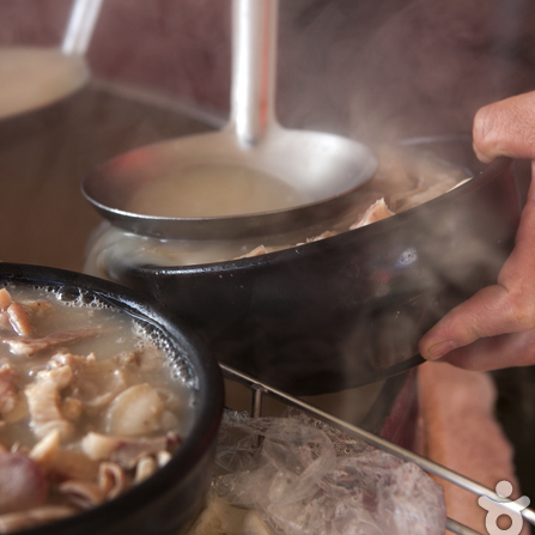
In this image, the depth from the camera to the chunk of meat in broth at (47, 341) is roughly 33.0 cm.
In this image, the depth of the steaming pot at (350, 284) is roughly 34.6 cm.
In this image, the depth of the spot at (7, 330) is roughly 33.9 cm.
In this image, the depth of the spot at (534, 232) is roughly 40.7 cm.
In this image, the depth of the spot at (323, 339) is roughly 36.0 cm.
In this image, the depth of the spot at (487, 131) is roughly 42.0 cm.
